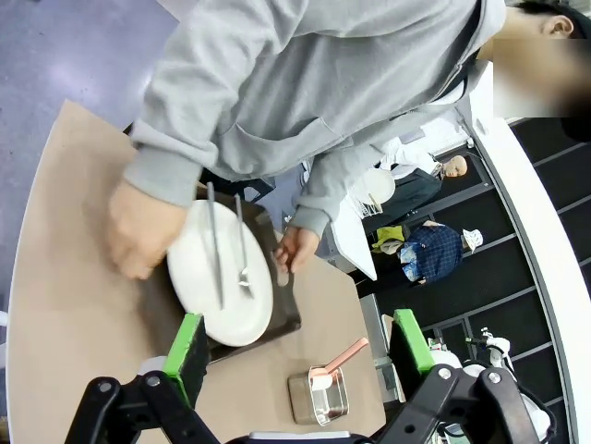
camera to point column 564, row 219 distance pls Answer: Approx. 3330 mm.
How far is point column 425, row 184 to point column 450, row 408? Answer: Approx. 2522 mm.
please estimate depth for point column 237, row 24 Answer: Approx. 311 mm.
For this image, is the camera closer to point column 505, row 327 or not, when compared with point column 450, row 408? (Y/N) Answer: N.
At what distance from the camera does point column 211, row 116 appear? Answer: Approx. 338 mm.
Which is nearest the camera out of point column 425, row 184 and point column 162, row 278? Answer: Point column 162, row 278.
Roughly how far is point column 505, row 327 from point column 211, row 116 in the actual scene? Answer: Approx. 4416 mm.
